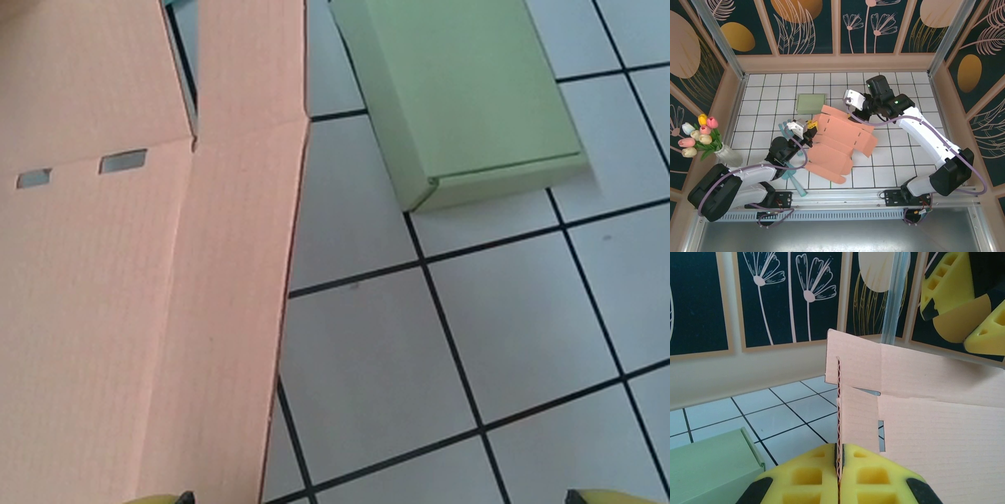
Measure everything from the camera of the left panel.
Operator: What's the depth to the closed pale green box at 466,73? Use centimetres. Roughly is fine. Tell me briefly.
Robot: Somewhere near 38 centimetres.
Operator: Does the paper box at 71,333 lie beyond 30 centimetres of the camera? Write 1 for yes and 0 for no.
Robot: 0
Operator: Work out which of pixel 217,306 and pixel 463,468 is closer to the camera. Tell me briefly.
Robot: That's pixel 217,306.
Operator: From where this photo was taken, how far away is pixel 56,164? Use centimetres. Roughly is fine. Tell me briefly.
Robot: The depth is 18 centimetres.
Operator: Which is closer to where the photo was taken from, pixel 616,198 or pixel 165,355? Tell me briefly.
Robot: Should be pixel 165,355.
